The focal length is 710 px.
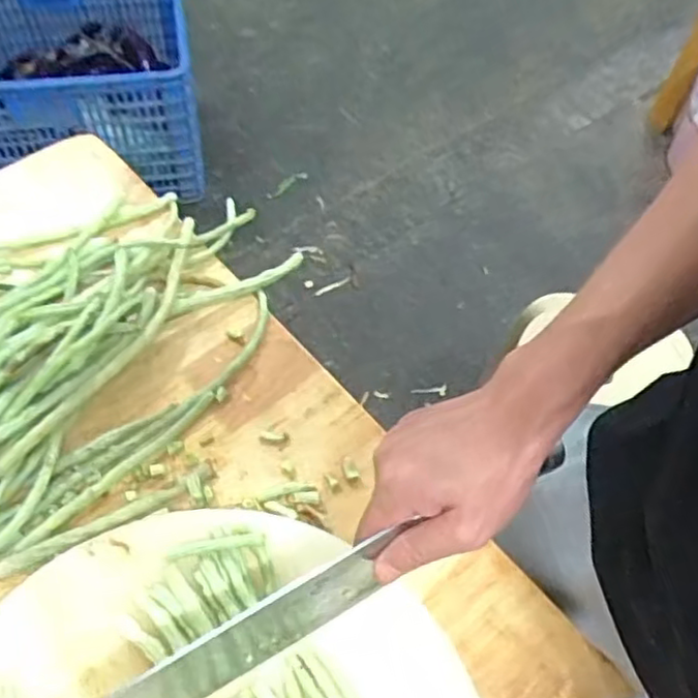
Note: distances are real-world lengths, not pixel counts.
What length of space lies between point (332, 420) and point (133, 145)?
1157mm

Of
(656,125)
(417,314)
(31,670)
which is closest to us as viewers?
(31,670)

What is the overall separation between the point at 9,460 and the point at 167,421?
122 millimetres

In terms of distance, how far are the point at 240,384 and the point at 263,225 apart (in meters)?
1.114

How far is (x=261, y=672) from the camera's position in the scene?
0.446 metres

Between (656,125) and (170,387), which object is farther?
(656,125)

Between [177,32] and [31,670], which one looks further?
[177,32]

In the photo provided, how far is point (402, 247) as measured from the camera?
1.677 meters

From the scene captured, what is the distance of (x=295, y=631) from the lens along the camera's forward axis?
0.429 metres

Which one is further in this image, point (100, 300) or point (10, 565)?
point (100, 300)

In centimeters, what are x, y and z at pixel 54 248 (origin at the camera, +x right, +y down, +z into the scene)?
(-27.9, -9.4, 67.7)

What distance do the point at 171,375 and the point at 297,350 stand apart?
11.4cm

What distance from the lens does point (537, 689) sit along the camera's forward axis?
50.3cm

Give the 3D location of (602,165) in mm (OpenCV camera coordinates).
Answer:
(636, -457, 1844)

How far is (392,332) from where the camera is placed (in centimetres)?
153.5

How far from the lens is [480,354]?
4.967 feet

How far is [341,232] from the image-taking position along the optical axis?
5.604 feet

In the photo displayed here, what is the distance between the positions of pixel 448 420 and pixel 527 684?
0.788 feet

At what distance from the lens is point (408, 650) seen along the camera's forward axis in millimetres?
492

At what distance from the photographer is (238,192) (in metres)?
1.714

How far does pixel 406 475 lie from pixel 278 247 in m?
1.367

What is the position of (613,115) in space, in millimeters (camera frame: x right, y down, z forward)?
(692, -609, 1930)

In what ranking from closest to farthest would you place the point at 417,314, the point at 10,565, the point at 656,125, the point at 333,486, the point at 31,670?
the point at 31,670, the point at 10,565, the point at 333,486, the point at 417,314, the point at 656,125
